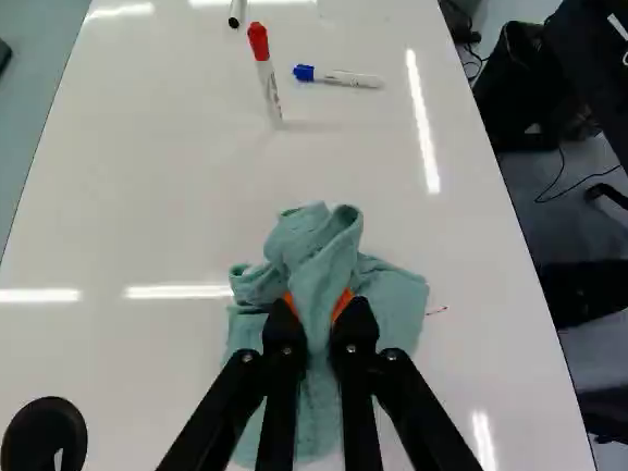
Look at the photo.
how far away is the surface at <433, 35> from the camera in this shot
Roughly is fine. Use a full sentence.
The surface at <433, 35> appears at a camera distance of 0.41 metres.

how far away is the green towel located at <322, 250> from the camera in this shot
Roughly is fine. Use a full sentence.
The green towel located at <322, 250> appears at a camera distance of 0.14 metres.

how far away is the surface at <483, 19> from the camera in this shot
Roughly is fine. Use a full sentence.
The surface at <483, 19> appears at a camera distance of 1.62 metres.

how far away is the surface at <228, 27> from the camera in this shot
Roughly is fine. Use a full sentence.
The surface at <228, 27> appears at a camera distance of 0.42 metres.

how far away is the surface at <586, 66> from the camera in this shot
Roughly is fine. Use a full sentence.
The surface at <586, 66> appears at a camera distance of 0.57 metres.

